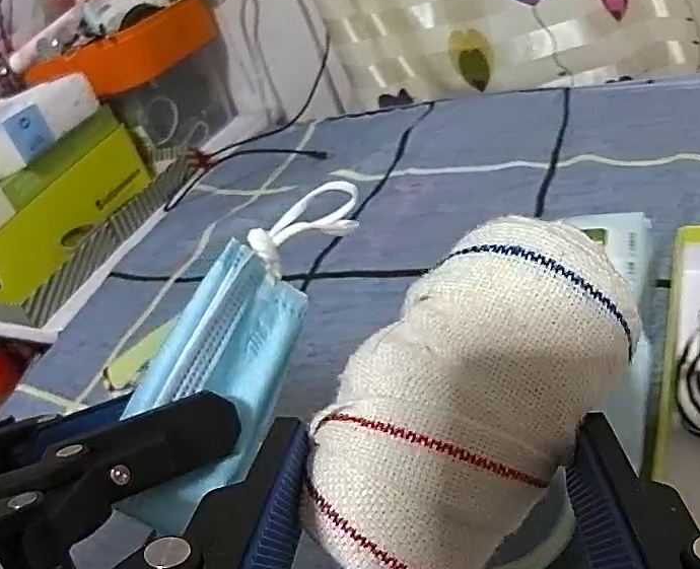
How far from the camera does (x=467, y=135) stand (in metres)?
0.60

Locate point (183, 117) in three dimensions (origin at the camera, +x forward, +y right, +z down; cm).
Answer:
(87.7, -25.0, -24.3)

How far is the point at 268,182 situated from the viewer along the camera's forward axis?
67.9 cm

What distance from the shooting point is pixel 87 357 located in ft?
1.74

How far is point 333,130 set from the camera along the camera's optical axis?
73.5cm

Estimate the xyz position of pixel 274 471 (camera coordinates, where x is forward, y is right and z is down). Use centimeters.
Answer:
(10.3, -1.3, 3.2)

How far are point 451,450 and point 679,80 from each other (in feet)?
1.94

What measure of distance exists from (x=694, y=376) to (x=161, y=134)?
0.78 meters

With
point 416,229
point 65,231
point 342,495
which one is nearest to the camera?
point 342,495

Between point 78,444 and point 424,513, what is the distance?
0.09 meters

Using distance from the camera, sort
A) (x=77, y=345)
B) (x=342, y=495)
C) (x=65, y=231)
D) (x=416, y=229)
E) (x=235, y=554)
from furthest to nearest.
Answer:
1. (x=65, y=231)
2. (x=77, y=345)
3. (x=416, y=229)
4. (x=342, y=495)
5. (x=235, y=554)

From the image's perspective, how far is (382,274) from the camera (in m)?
0.46

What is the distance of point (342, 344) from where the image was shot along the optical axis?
1.374ft

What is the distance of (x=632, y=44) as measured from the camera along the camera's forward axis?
613mm

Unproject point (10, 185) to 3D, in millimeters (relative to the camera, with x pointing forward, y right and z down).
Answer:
(650, -402, -112)

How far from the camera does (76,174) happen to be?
2.392ft

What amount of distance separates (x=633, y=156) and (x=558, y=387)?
0.44 metres

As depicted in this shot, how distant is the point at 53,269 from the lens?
2.285ft

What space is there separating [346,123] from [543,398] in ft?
2.21

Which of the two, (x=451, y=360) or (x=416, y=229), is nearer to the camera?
(x=451, y=360)

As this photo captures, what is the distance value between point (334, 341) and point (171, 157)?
53.7 cm

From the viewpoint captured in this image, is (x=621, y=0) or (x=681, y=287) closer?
(x=681, y=287)

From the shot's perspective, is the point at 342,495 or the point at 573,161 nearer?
the point at 342,495
